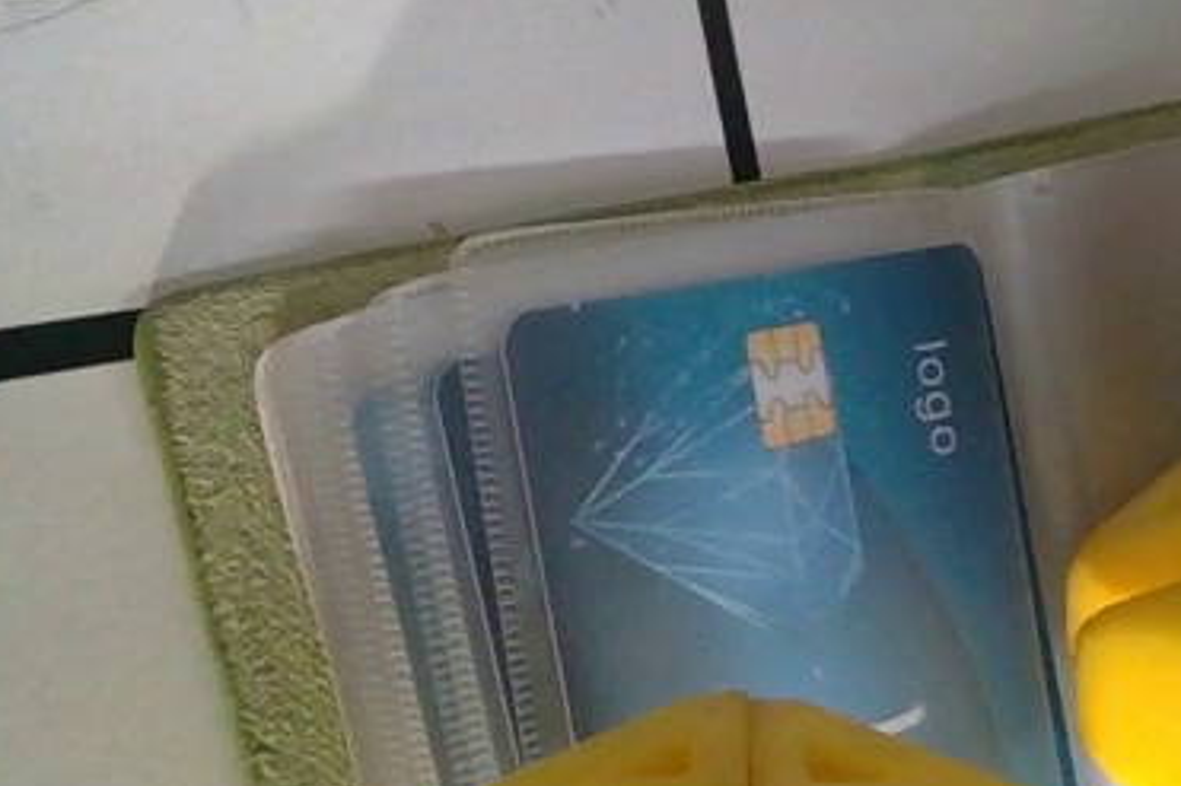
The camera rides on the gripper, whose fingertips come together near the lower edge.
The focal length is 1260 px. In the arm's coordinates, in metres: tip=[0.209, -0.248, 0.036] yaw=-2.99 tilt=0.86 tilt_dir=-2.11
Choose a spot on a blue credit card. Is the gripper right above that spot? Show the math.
Blue credit card: at (775, 488)
Where the gripper would land: (617, 733)
Offset right in the image: about 0.015 m
Offset up in the image: about 0.021 m
Image right, in the arm's axes = (cos(yaw), sin(yaw)) = (cos(-2.99), sin(-2.99)) = (-0.989, -0.151)
Image up, in the arm's axes = (-sin(yaw), cos(yaw)) = (0.151, -0.989)
Move = offset right * image right + offset up * image up = 0.015 * (-0.989, -0.151) + 0.021 * (0.151, -0.989) = (-0.012, -0.023) m
New position = tip + move = (0.209, -0.248) + (-0.012, -0.023) = (0.197, -0.271) m
Length of the move = sqrt((-0.012)^2 + (-0.023)^2) = 0.026 m
Lined up (within 0.02 m)? 0.026 >= 0.02, so no
